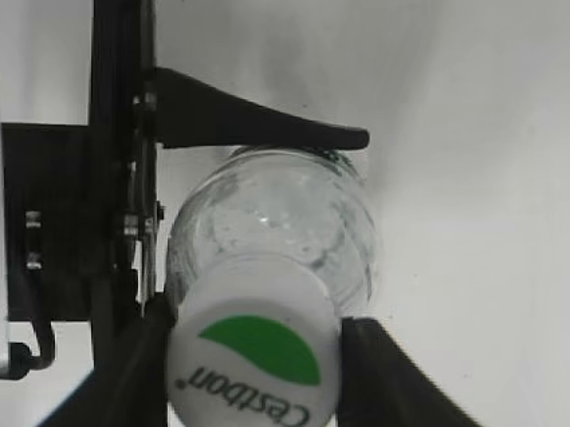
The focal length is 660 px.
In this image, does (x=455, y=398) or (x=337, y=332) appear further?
(x=455, y=398)

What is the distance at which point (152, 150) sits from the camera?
0.755ft

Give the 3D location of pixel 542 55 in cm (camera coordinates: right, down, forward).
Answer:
(10.5, -6.5, 27.7)

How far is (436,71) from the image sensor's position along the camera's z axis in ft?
0.945

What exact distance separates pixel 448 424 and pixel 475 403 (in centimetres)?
24.2

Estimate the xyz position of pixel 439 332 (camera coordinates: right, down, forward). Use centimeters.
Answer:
(7.2, 5.6, 30.8)

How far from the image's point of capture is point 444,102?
290 mm

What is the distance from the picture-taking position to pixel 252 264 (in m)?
0.122

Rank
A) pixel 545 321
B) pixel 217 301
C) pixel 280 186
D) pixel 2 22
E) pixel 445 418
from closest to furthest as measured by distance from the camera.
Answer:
pixel 445 418
pixel 217 301
pixel 280 186
pixel 545 321
pixel 2 22

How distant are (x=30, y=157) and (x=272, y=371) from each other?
0.411 feet

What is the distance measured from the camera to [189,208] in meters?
0.183

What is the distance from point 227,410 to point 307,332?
2.1 cm

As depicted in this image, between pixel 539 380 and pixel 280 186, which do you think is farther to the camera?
pixel 539 380

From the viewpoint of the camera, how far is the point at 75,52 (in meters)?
0.328

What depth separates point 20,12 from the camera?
327 millimetres

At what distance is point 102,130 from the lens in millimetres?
209

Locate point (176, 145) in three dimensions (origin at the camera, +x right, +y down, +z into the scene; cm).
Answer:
(-3.7, -2.3, 22.2)

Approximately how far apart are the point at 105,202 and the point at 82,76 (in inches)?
5.89

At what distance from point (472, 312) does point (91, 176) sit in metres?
0.184

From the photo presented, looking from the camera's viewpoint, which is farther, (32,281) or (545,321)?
(545,321)

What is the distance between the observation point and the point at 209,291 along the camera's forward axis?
11.7cm

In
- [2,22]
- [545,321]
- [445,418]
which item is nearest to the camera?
[445,418]

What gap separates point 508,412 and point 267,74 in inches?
7.43
